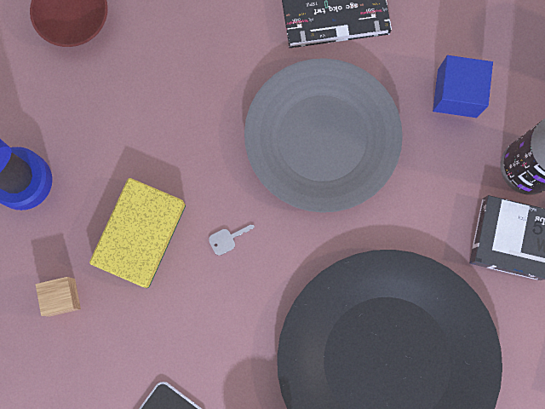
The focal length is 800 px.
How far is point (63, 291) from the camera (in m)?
0.892
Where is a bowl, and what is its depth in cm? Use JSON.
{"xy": [68, 20], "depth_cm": 97.5}
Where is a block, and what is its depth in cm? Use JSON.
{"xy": [462, 86], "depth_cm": 91.3}
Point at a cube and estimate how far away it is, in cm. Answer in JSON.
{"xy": [58, 296], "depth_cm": 89.1}
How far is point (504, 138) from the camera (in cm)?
95.9
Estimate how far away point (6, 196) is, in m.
0.910
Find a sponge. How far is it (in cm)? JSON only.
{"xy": [138, 233], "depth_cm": 91.0}
